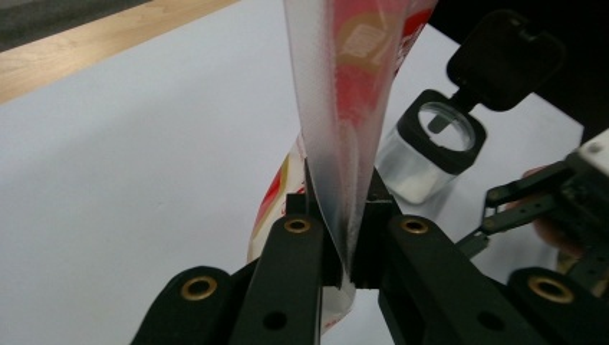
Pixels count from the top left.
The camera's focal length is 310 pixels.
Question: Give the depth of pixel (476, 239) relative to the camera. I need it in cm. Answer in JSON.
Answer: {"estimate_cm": 23}

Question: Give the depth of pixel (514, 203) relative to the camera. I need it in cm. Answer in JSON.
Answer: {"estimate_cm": 23}

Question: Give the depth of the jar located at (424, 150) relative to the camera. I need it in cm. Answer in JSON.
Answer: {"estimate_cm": 27}

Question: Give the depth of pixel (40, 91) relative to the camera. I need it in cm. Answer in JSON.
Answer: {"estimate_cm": 28}

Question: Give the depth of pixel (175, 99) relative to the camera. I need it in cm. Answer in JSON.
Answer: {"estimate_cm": 32}

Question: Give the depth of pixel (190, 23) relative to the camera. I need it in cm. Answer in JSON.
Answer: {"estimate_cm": 38}

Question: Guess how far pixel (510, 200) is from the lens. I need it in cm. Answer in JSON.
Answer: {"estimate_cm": 23}

